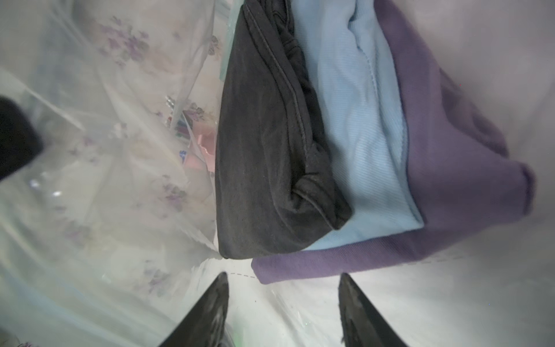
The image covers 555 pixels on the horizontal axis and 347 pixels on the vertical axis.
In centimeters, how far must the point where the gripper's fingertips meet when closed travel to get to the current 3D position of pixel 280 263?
11.6

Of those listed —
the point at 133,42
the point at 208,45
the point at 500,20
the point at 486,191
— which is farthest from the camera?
the point at 208,45

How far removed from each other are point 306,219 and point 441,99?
3.73 inches

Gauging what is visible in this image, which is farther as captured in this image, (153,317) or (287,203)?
(153,317)

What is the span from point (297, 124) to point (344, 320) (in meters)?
0.11

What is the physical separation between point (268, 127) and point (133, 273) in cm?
55.9

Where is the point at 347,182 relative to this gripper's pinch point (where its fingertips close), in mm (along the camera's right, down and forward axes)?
(44, -44, 35)

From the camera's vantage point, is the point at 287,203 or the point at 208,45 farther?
the point at 208,45

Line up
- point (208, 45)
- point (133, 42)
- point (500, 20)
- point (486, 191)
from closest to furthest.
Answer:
1. point (486, 191)
2. point (500, 20)
3. point (133, 42)
4. point (208, 45)

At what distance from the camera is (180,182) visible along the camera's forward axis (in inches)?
21.50

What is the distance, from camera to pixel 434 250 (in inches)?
4.37

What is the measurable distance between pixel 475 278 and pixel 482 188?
0.05 meters

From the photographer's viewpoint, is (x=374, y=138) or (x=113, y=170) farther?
(x=113, y=170)

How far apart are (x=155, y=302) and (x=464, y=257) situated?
654mm

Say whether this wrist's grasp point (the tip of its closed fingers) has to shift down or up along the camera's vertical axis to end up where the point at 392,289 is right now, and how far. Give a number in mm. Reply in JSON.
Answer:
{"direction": "down", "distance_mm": 26}

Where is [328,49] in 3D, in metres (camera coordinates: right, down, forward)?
(0.037, -0.086, 0.146)

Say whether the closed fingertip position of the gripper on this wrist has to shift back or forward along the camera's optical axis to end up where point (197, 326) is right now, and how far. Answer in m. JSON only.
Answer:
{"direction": "back", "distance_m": 0.030}

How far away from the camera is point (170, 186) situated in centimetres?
53.4

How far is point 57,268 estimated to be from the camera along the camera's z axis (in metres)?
0.42

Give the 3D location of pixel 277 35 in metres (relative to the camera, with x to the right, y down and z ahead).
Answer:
(-0.001, -0.116, 0.177)

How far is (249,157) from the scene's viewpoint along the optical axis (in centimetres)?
18.4

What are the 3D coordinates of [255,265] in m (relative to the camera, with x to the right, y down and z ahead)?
(-0.029, 0.104, 0.232)

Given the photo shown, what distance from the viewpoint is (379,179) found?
0.11 metres

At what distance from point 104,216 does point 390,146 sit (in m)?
0.60

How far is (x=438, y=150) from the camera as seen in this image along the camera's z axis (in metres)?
0.10

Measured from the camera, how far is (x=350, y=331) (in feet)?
0.27

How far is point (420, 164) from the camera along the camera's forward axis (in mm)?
101
